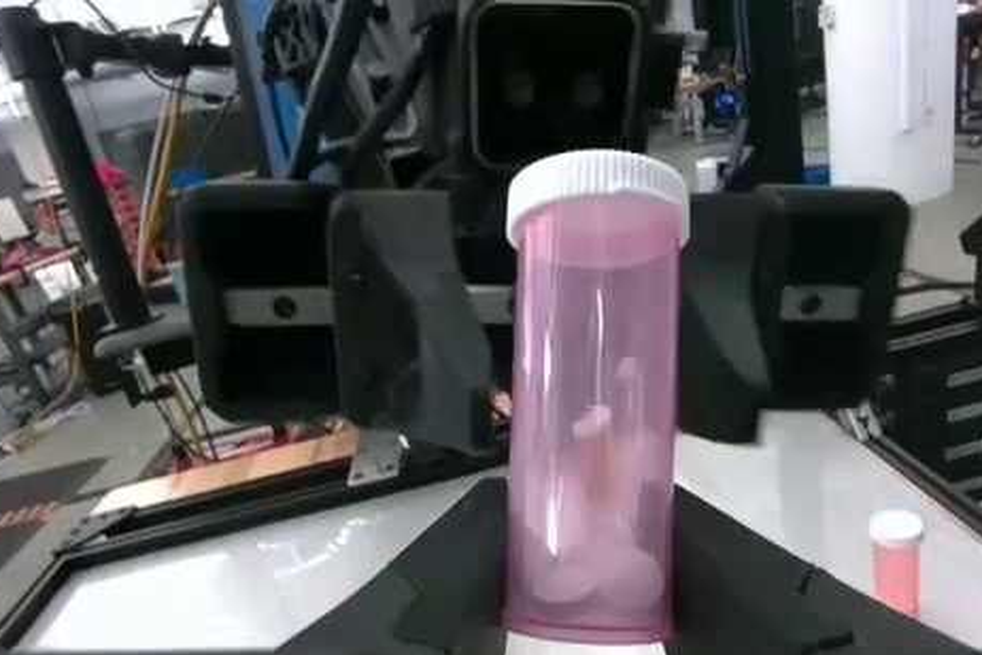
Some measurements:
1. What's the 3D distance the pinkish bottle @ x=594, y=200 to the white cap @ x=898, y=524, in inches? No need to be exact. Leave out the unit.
14
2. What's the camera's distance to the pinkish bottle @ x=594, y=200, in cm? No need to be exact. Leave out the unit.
9
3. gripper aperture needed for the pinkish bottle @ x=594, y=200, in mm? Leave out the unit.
21
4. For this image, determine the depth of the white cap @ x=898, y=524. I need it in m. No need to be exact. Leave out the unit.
0.38
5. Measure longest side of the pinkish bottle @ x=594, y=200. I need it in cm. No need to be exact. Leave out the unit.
6
